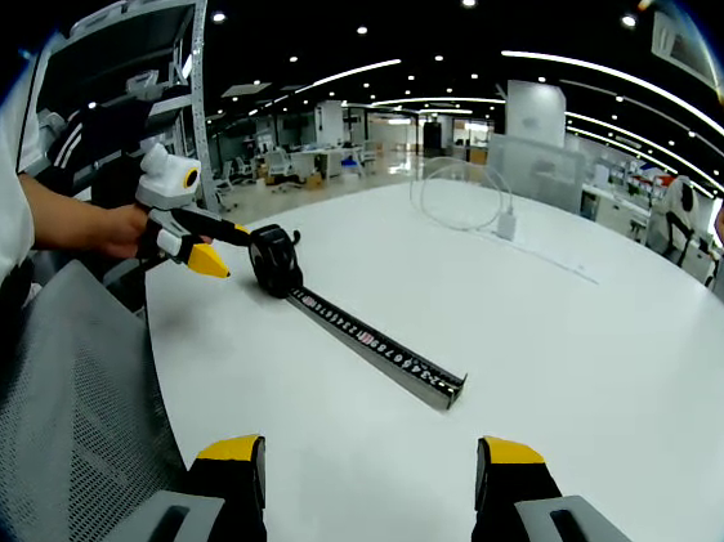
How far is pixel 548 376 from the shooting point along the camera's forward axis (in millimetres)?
198

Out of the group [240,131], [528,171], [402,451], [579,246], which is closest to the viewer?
[402,451]

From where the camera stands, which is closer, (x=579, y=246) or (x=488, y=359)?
(x=488, y=359)

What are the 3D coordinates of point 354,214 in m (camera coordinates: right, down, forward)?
(-0.017, -0.132, 0.625)

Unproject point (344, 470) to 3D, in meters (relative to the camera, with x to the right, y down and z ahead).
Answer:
(-0.013, 0.132, 0.146)

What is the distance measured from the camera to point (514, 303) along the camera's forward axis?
0.300 meters

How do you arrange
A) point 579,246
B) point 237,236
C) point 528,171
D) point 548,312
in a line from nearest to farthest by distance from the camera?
point 548,312
point 237,236
point 579,246
point 528,171

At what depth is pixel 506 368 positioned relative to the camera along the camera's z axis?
214 millimetres

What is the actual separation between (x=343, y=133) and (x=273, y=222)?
5.667 m

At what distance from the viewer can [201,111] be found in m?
0.786

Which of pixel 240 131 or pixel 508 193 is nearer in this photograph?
pixel 508 193

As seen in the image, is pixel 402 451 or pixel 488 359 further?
pixel 488 359

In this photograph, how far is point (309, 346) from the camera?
0.257 m

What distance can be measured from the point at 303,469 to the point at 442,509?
9.8 centimetres

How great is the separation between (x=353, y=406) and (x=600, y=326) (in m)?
0.325

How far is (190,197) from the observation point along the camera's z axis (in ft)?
0.998

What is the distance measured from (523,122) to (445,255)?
5.435m

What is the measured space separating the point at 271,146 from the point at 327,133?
124.8cm

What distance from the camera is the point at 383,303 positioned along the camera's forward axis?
0.314 meters

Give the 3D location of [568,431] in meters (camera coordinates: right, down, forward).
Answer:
(0.169, 0.125, 0.144)

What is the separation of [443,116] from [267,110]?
385.2 centimetres

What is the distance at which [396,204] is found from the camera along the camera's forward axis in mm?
690

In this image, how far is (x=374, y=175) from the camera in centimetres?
469.2
